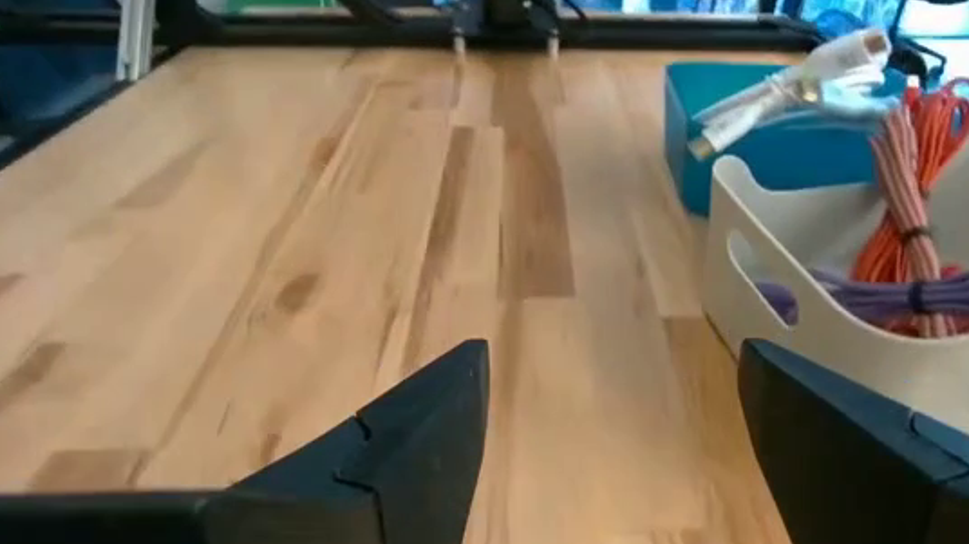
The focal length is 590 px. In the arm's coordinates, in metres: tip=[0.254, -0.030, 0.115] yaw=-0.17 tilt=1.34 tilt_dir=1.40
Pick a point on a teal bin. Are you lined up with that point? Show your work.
Teal bin: at (799, 158)
Where the gripper would land if lowered vertically: below the image
Error right in the image ≈ 0.128 m
Error up in the image ≈ 0.242 m
Image right, in the arm's axes = (cos(yaw), sin(yaw)) = (cos(-0.17), sin(-0.17)) = (0.986, -0.169)
Image up, in the arm's axes = (-sin(yaw), cos(yaw)) = (0.169, 0.986)
Move = error right × image right + error up × image up = 0.128 × (0.986, -0.169) + 0.242 × (0.169, 0.986) = (0.167, 0.217) m
Target = tip + move = (0.254, -0.030) + (0.167, 0.217) = (0.421, 0.187) m
Length of the move = √(0.167² + 0.217²) = 0.274 m
Lined up (within 0.02 m)? 0.274 ≥ 0.02, so no
